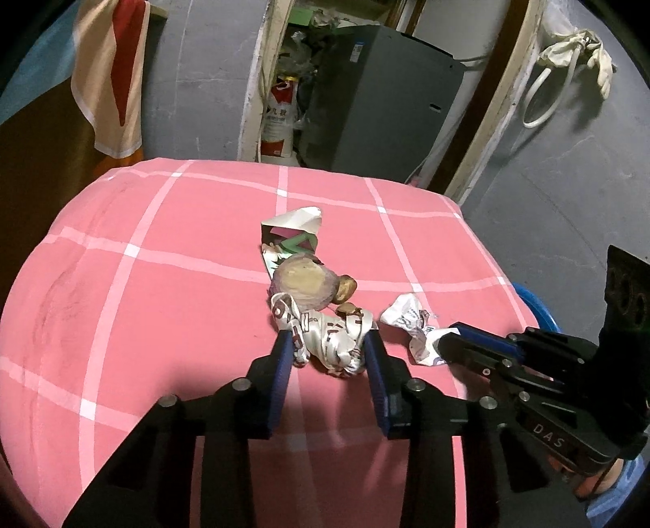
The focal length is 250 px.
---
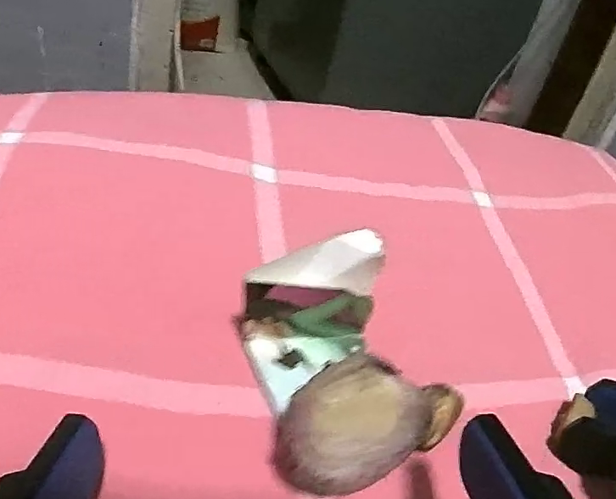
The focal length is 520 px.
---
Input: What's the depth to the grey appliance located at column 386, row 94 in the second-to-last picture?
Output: About 76.4 cm.
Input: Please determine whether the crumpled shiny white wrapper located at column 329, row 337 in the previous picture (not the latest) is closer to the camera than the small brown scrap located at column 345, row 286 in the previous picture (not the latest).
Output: Yes.
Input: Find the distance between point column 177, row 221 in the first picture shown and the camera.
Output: About 15.7 cm.
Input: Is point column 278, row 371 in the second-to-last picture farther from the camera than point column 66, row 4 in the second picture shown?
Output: No.
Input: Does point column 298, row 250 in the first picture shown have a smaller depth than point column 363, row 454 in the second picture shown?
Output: No.
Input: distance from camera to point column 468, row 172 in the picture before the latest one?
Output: About 72.0 cm.
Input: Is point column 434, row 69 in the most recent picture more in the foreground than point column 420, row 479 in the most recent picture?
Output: No.
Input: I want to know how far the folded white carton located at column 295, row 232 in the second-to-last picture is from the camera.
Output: About 16.2 cm.
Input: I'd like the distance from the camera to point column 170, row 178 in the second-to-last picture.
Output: About 18.3 cm.
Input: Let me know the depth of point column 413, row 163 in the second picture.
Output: About 24.9 cm.
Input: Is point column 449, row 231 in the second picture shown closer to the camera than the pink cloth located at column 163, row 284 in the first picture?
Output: No.
